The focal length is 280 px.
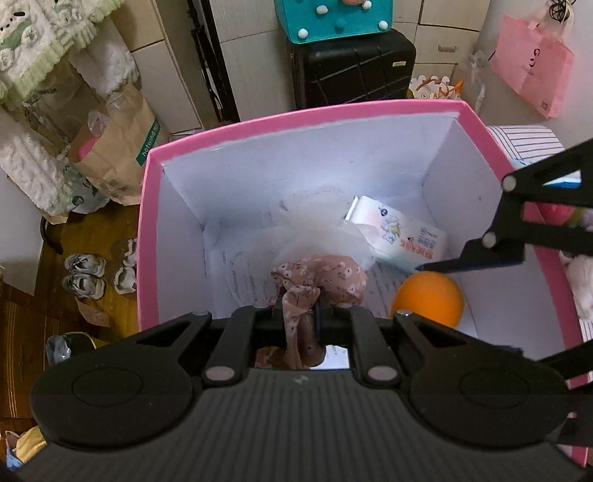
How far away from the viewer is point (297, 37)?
57.6 cm

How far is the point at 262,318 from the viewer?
10.4 cm

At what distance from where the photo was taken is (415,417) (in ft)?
0.142

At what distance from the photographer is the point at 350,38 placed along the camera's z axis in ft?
2.000

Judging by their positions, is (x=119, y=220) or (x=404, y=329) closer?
(x=404, y=329)

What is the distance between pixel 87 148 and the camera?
0.639m

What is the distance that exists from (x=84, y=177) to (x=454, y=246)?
102.8 cm

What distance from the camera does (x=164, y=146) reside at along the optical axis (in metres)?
0.136

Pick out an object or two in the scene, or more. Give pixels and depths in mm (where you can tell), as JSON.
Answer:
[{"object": "pink floral scrunchie", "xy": [318, 278], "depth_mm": 144}, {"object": "striped table", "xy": [526, 136], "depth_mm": 288}, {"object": "pink box", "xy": [296, 115], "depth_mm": 144}, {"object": "white mesh puff", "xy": [318, 241]}, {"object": "black case", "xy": [352, 66], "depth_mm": 637}, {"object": "small white packet", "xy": [400, 233], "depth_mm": 203}]

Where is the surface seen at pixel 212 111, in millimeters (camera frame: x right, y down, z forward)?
(-396, -536, 1137)

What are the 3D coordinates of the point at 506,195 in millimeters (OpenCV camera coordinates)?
(97, -16, 103)

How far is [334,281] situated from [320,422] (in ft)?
0.340

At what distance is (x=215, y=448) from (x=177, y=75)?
42.95 inches

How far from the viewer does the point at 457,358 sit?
2.39 inches

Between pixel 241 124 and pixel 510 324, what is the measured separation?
0.215m

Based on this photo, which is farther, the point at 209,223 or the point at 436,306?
the point at 209,223

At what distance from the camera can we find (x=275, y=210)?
8.25 inches

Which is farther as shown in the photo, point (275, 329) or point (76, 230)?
point (76, 230)
